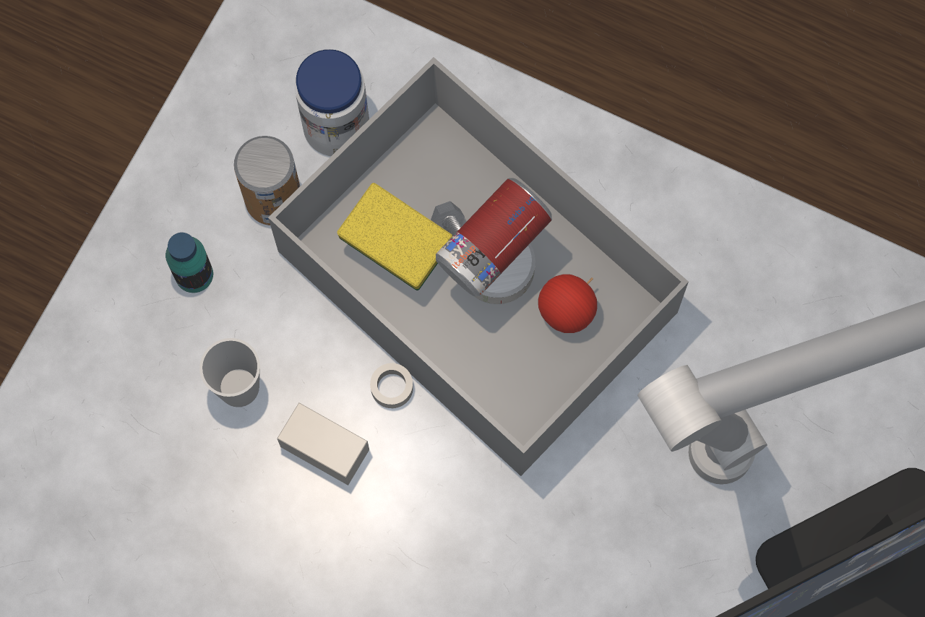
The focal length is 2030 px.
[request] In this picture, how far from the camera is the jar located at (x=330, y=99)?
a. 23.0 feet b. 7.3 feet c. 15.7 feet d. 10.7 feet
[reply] b
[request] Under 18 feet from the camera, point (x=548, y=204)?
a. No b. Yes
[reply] b
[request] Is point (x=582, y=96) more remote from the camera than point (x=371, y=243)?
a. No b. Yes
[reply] b
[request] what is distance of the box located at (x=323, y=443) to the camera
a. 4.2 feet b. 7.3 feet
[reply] b
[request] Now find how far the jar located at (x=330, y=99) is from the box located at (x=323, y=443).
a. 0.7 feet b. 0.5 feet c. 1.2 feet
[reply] c
